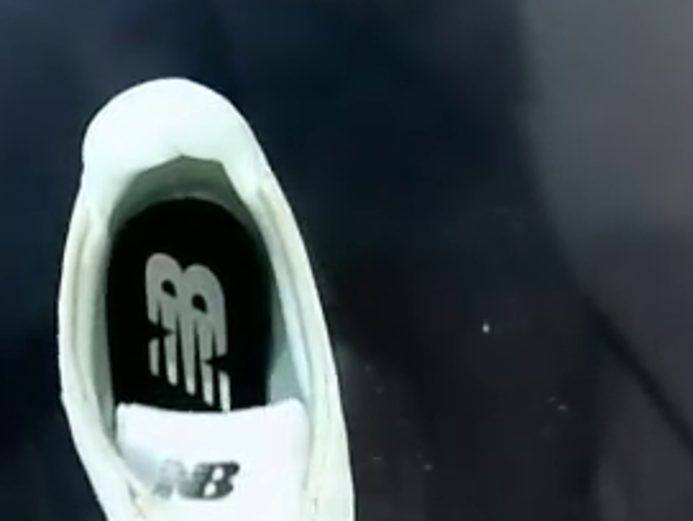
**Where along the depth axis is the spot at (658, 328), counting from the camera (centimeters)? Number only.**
28.6

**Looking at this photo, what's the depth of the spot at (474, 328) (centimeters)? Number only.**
26.1

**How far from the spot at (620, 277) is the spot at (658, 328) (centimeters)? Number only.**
4.0

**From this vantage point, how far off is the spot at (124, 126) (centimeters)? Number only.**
14.4

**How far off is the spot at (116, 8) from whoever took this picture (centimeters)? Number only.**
28.4

